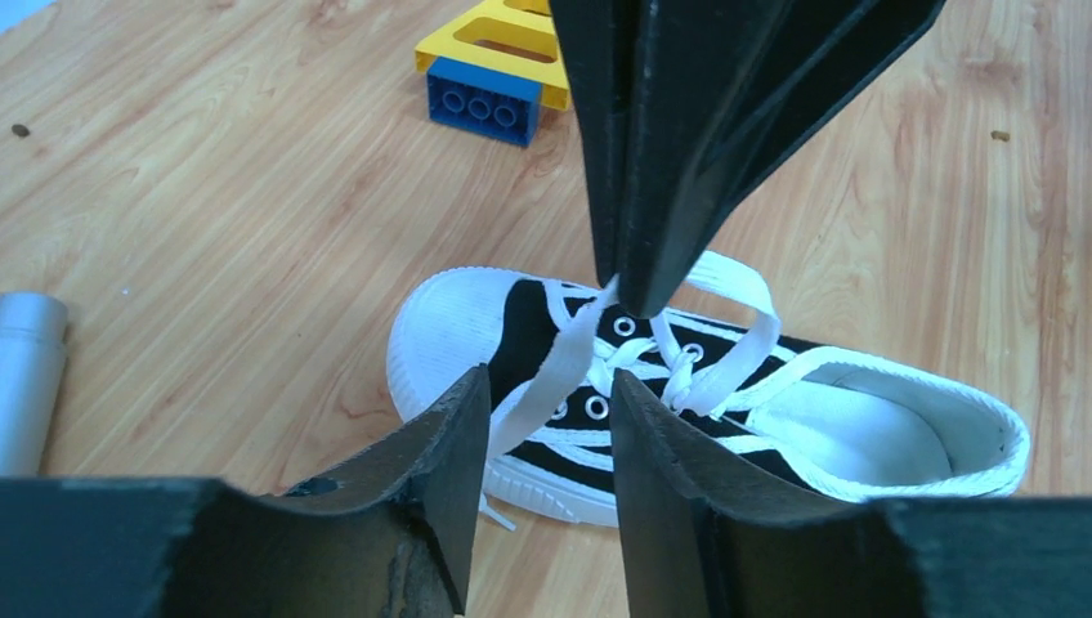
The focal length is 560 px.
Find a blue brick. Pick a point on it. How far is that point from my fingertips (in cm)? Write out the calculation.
Where the fingertips would meet: pixel (550, 379), depth ≈ 14.9 cm
Blue brick: pixel (483, 102), depth ≈ 32.9 cm
Ahead = object depth - fingertip depth = 32.9 - 14.9 = 18.0 cm
Right of the fingertips ≈ -4.2 cm
Down from the fingertips ≈ -14.3 cm
Straight-line distance = √(ahead² + right² + down²) = √(18.0² + (-4.2)² + (-14.3)²) = 23.4 cm
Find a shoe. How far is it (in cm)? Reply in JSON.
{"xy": [851, 424], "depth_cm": 22.6}
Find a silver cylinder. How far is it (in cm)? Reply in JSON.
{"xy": [32, 312], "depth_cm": 23.8}
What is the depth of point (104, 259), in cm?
27.8
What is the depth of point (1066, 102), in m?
0.399
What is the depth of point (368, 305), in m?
0.278
